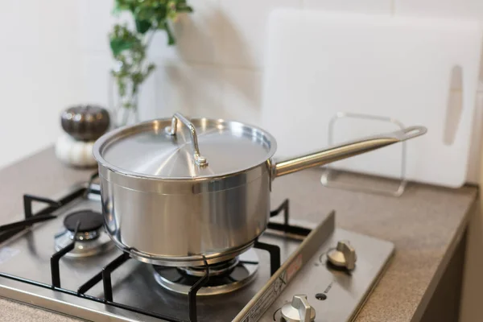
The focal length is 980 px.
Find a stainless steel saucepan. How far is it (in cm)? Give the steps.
Position in the image: (197, 186)
Edge pixels: (103, 205), (424, 130)
Size in pixels = √((424 - 103)² + (205 - 130)²) = 330 px
Physical size ≈ 36.8 cm
Depth = focal length · physical size / size in pixels = 980 · 36.8 / 330 = 109.3 cm
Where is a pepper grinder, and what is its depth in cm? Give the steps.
Position in the image: (80, 134)
Edge pixels: (68, 164), (92, 105)
Size in pixels = √((92 - 68)² + (164 - 105)²) = 64 px
Physical size ≈ 9.6 cm
Depth = focal length · physical size / size in pixels = 980 · 9.6 / 64 = 147.0 cm
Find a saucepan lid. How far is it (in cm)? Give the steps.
Position in the image: (183, 148)
Edge pixels: (93, 151), (275, 145)
Size in pixels = √((275 - 93)² + (151 - 145)²) = 182 px
Physical size ≈ 21.3 cm
Depth = focal length · physical size / size in pixels = 980 · 21.3 / 182 = 114.7 cm
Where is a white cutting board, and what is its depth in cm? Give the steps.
Position in the image: (374, 87)
Edge pixels: (266, 66), (472, 108)
Size in pixels = √((472 - 266)² + (108 - 66)²) = 210 px
Physical size ≈ 30.2 cm
Depth = focal length · physical size / size in pixels = 980 · 30.2 / 210 = 140.9 cm
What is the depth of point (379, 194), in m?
1.417
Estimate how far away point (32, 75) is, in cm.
182.3
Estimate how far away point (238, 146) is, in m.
1.163
